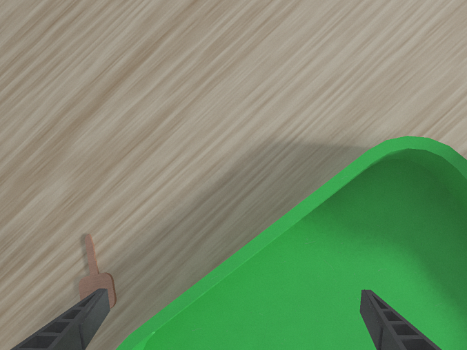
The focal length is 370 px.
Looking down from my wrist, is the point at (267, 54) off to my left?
Nope.
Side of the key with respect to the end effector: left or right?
left
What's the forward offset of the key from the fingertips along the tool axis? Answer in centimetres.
11
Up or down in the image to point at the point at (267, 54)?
up
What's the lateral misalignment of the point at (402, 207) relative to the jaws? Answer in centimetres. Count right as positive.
+11
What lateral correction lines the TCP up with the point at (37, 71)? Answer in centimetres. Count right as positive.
-18
